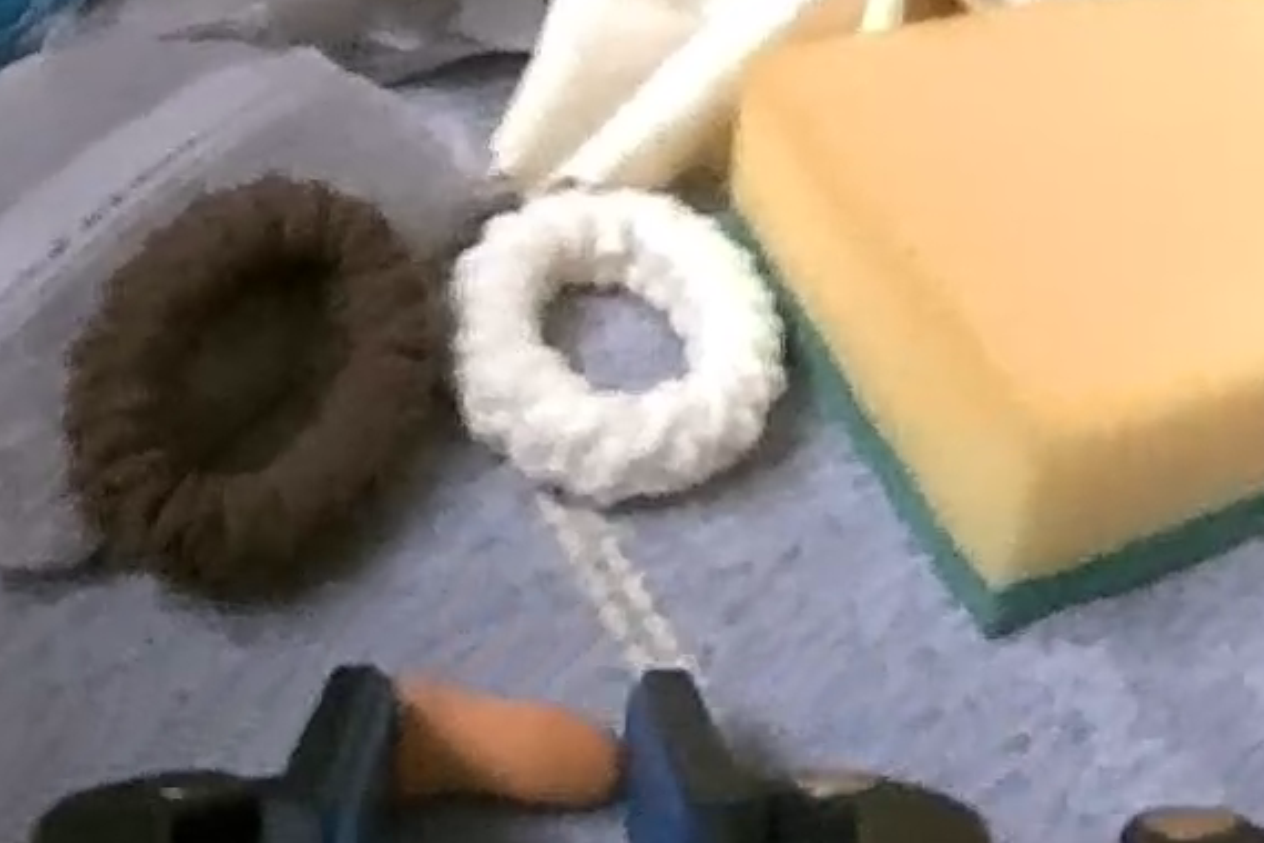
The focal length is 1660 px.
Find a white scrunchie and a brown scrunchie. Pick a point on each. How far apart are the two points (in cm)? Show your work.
White scrunchie: pixel (590, 442), depth ≈ 18.6 cm
Brown scrunchie: pixel (258, 362), depth ≈ 18.8 cm
Gap in the image plane ≈ 3.9 cm
Depth gap = 18.8 − 18.6 = 0.2 cm
Distance = √(gap in the image plane² + depth gap²) = √(3.9² + 0.2²) = 3.9 cm
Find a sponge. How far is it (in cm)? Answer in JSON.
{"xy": [1083, 254], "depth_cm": 17.7}
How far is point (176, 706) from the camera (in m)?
0.172
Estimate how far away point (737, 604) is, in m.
0.182
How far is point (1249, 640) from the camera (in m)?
0.176
